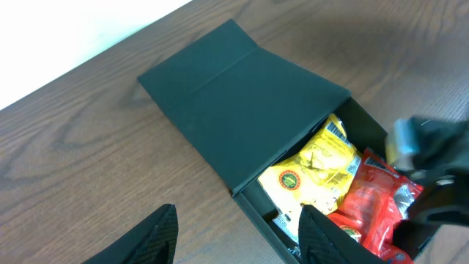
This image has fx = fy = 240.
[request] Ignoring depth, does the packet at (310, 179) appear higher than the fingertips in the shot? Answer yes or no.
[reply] yes
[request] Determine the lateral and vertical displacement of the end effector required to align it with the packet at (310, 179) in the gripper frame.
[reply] right by 9.5cm, down by 11.6cm
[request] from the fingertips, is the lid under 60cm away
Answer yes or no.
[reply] yes
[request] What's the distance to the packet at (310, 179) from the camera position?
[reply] 30.4cm
